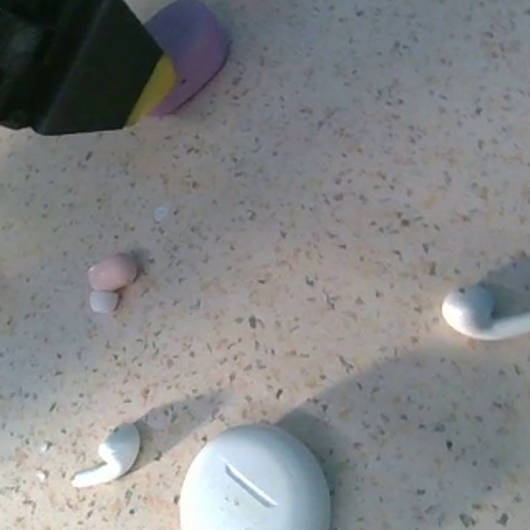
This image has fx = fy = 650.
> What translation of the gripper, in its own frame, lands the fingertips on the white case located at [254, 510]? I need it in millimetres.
4 millimetres right, 93 millimetres down and 67 millimetres forward
